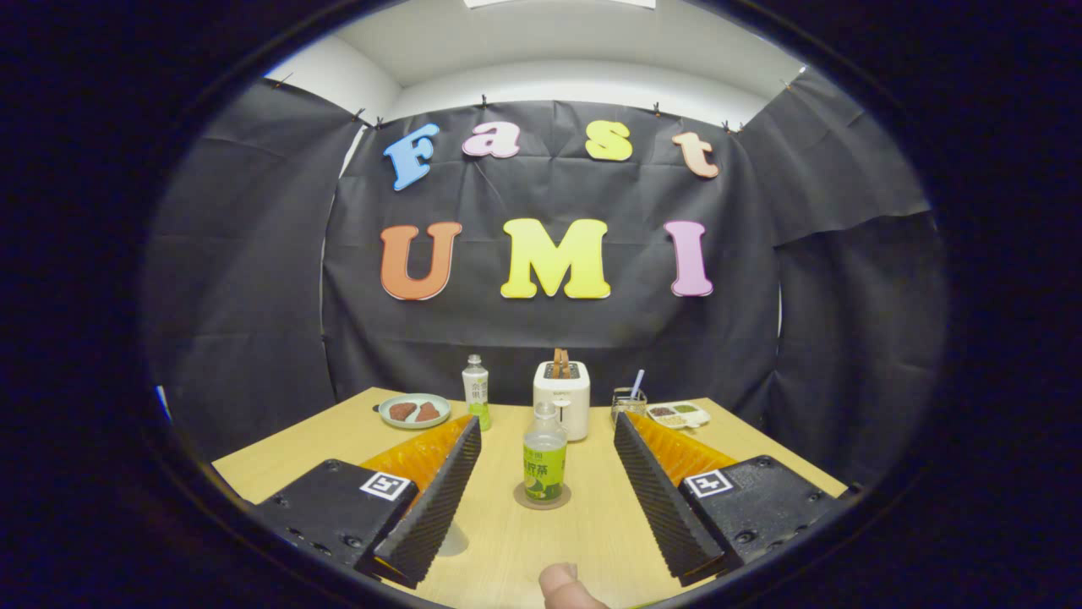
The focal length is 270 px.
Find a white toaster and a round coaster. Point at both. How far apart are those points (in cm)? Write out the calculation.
White toaster: pixel (565, 392), depth ≈ 54.0 cm
Round coaster: pixel (524, 500), depth ≈ 33.5 cm
Difference across the image ≈ 17.7 cm
Depth difference = 54.0 - 33.5 = 20.5 cm
Straight-line distance = sqrt(difference across the image^2 + depth difference^2) = sqrt(17.7^2 + 20.5^2) = 27.1 cm
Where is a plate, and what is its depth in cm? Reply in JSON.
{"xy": [418, 398], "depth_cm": 70.6}
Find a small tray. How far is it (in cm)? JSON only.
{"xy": [678, 419], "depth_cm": 58.3}
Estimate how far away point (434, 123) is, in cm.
84.3
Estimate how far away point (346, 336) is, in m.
0.805
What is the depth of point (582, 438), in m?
0.557
